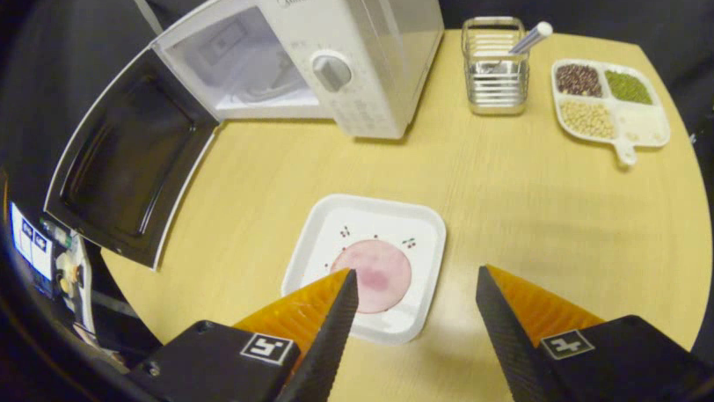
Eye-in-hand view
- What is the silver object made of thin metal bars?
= It is a metal wire basket holder.
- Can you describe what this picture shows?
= A gripper with orange fingers is over a light wooden table that holds an open white microwave, a white plate with a round pink item on it, a metal wire holder and a divided dish of beans and grains.
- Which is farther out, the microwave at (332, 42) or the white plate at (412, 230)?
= white plate
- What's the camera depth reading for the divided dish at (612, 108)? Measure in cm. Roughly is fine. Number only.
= 22
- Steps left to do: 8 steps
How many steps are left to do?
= 8 steps
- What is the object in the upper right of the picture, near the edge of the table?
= A divided dish of beans and grains
